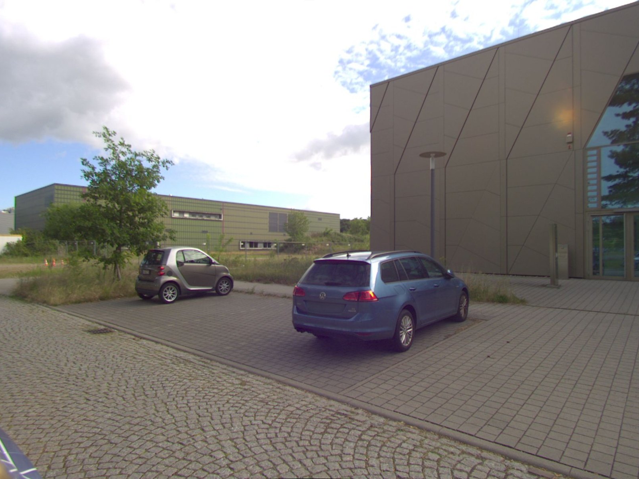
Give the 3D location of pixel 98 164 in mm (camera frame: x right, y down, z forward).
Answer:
(-7875, -2603, 13998)

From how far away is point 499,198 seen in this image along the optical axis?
686 inches

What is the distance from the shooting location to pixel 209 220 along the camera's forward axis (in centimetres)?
7598

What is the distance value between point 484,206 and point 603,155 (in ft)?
14.9

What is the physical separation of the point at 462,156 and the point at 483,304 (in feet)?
33.6

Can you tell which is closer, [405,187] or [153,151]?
[153,151]

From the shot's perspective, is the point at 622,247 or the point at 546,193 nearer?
the point at 622,247

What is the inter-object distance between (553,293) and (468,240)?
21.4 feet

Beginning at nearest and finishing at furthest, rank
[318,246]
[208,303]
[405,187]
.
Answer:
1. [208,303]
2. [405,187]
3. [318,246]

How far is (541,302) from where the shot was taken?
402 inches

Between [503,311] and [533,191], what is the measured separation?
9696mm

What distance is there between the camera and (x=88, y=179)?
14040 mm

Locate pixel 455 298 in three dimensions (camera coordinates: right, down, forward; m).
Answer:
(2.58, 1.09, 7.65)

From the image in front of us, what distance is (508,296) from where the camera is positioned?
10.3 meters

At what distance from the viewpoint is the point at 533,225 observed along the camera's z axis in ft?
54.4

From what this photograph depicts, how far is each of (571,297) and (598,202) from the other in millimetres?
6431

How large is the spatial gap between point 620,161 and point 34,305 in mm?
41155

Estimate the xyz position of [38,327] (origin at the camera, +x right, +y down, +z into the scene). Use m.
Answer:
(-5.61, 1.72, 7.84)

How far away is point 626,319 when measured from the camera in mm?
8035

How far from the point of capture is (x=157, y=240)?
49.2 ft

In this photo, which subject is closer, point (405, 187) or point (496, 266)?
point (496, 266)

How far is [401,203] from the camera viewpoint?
20.6m

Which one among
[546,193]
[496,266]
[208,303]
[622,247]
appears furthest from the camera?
[496,266]
